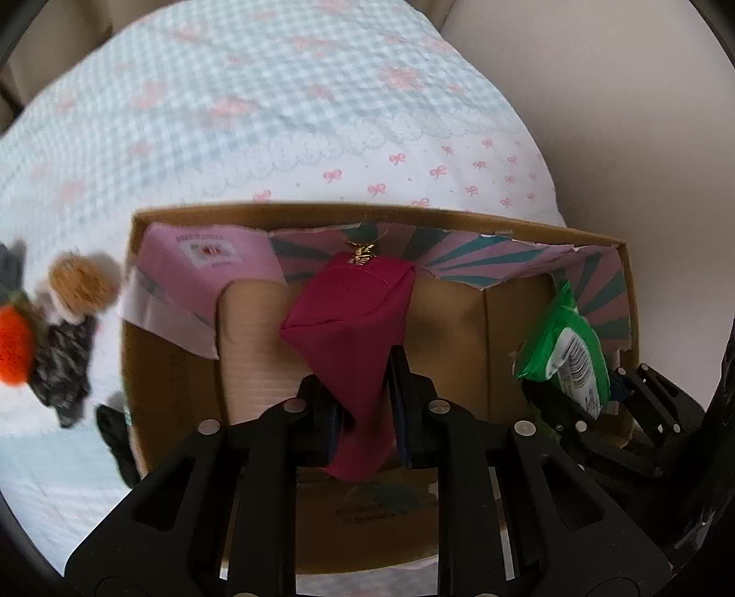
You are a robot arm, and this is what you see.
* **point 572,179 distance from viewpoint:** 0.365 metres
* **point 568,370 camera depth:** 0.113 metres
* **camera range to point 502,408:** 0.207 metres
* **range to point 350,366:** 0.080 metres
